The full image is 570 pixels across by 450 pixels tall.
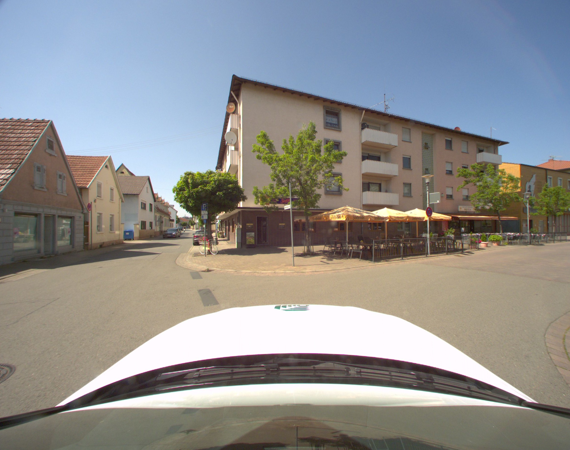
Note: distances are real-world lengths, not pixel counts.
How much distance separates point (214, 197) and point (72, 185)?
10.4 meters

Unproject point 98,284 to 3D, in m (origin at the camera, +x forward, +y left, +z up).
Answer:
(6.19, 5.53, -1.73)

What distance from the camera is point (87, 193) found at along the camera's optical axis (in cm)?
1573

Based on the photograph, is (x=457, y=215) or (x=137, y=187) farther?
(x=137, y=187)

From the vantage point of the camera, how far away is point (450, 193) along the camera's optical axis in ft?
79.6

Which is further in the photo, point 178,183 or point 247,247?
point 247,247

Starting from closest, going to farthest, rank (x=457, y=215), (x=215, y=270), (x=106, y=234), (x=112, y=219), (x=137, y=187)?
(x=215, y=270)
(x=106, y=234)
(x=112, y=219)
(x=457, y=215)
(x=137, y=187)

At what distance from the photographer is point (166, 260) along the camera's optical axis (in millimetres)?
11290

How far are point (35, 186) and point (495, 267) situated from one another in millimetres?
21342

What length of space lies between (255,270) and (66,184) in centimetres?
1429

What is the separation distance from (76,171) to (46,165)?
20.2ft

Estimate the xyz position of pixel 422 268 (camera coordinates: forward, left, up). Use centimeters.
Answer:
(830, -520, -171)

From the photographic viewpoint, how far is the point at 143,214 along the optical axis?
2977 cm

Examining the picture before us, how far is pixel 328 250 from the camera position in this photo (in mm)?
12573

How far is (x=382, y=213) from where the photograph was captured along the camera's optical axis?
1235 cm

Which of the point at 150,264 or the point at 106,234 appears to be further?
the point at 106,234

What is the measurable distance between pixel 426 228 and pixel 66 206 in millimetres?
30453

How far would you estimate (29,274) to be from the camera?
804 cm

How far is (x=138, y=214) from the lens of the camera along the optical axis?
27.8 m

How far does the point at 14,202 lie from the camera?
31.8ft

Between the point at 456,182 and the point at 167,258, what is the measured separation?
29.7 m

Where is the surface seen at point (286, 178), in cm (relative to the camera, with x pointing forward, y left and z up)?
(1014, 14, 211)

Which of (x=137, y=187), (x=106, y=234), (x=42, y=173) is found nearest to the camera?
(x=42, y=173)
